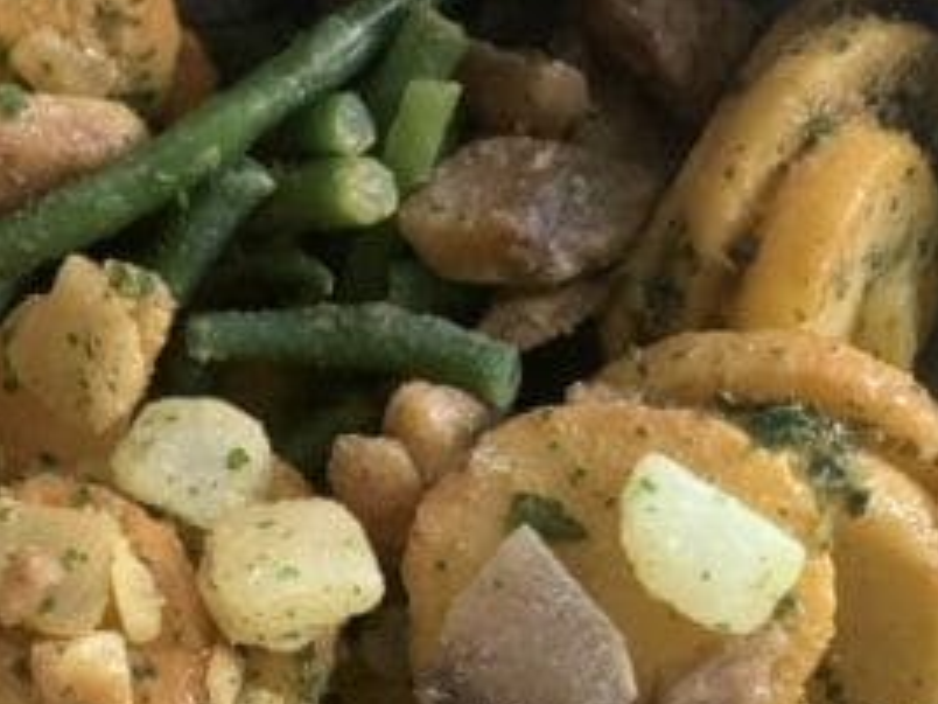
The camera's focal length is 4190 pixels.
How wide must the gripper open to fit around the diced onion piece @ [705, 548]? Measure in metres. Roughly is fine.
About 0.01 m across.

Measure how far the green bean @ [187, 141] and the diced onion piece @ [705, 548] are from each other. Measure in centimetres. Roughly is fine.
The distance is about 5 cm.

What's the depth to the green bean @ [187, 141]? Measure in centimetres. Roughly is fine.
Roughly 33 cm.

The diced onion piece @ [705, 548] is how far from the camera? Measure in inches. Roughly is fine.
I'd estimate 12 in.

